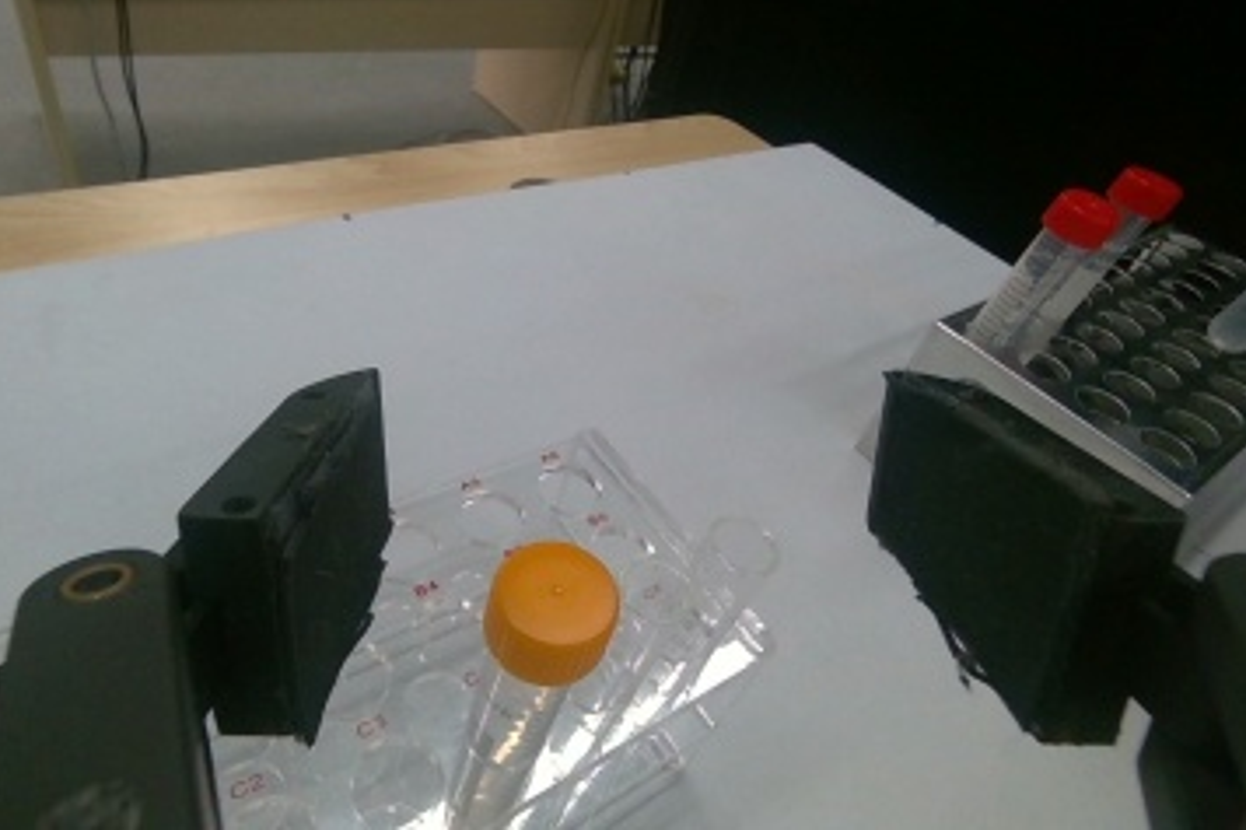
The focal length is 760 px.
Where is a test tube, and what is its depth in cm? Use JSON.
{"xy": [1079, 218], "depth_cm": 25.4}
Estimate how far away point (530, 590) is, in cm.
11.9
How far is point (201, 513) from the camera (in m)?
0.066
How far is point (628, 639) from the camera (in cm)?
17.6
